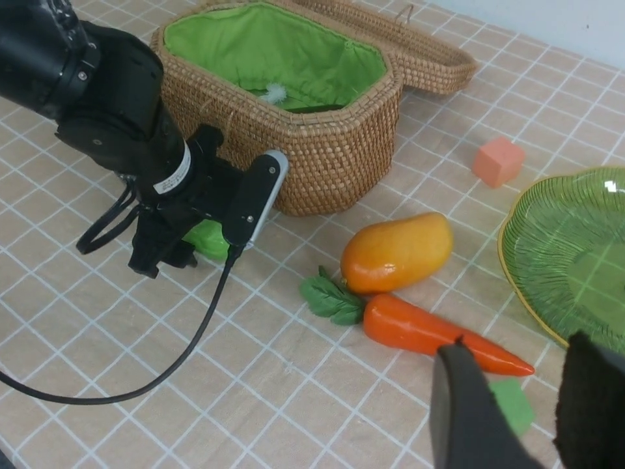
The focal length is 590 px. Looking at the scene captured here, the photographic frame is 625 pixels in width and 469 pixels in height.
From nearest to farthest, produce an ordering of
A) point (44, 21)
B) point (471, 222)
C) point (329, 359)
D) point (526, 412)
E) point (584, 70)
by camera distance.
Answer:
point (44, 21)
point (526, 412)
point (329, 359)
point (471, 222)
point (584, 70)

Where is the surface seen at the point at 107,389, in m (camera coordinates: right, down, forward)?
(-0.179, 0.135, 0.507)

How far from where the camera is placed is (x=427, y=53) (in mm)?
772

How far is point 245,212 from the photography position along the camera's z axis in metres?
0.460

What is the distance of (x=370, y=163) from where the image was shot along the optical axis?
629 millimetres

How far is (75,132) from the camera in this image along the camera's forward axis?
1.197ft

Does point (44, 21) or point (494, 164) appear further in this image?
point (494, 164)

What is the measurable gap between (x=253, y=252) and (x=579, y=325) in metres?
0.315

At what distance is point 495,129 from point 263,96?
0.287 m

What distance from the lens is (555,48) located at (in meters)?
0.851

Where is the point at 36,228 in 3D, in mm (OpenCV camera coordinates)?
(-302, -6, 636)

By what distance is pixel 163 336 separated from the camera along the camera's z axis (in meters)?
0.543

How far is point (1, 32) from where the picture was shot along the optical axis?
0.321m

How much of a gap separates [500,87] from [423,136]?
0.147 m

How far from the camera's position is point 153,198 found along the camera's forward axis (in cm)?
45.5

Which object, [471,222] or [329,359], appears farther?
[471,222]

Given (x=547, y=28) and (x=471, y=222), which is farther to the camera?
(x=547, y=28)

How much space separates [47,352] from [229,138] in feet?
0.885

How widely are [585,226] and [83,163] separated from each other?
22.37 inches

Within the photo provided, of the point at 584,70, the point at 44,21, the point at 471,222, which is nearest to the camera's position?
the point at 44,21

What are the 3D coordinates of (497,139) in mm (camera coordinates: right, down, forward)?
(205, -105, 668)

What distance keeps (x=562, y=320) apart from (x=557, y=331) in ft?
0.065

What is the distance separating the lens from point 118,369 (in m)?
0.521
